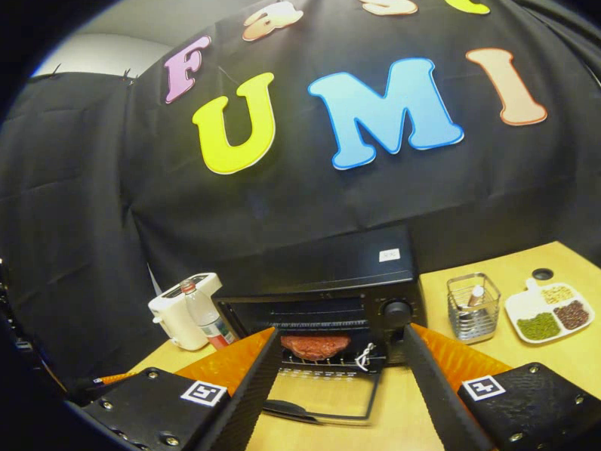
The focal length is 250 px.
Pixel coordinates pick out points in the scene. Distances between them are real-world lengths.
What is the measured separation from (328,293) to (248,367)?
0.20 metres

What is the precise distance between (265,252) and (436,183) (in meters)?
0.52

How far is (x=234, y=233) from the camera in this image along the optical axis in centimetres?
73.8

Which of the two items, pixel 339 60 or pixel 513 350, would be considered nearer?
pixel 513 350

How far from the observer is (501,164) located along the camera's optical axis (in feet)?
1.38

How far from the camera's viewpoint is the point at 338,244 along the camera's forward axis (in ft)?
1.58

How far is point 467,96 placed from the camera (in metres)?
0.41

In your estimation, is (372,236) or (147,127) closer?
(372,236)

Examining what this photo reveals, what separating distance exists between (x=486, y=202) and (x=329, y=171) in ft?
1.34

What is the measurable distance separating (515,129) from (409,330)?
64.0cm

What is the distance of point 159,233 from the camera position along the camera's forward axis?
852 mm

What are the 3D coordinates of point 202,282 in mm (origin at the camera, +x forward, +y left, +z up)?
(585, 261, -164)

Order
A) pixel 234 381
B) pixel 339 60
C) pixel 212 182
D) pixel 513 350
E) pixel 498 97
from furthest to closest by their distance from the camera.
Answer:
1. pixel 212 182
2. pixel 339 60
3. pixel 498 97
4. pixel 513 350
5. pixel 234 381

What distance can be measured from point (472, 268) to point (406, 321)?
1.231 feet

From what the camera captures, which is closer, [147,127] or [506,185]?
[506,185]

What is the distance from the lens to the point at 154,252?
2.911 feet

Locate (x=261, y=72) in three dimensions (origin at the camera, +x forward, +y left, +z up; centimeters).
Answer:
(59.3, 14.0, 52.3)

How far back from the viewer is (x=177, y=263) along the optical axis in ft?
2.79

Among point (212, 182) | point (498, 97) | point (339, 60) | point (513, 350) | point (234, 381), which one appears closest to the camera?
point (234, 381)

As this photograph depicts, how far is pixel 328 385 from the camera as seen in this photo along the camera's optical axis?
29.9 centimetres

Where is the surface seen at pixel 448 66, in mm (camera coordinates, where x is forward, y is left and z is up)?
(408, -360, 481)

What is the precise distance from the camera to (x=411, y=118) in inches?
19.10

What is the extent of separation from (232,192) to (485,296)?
0.70 m
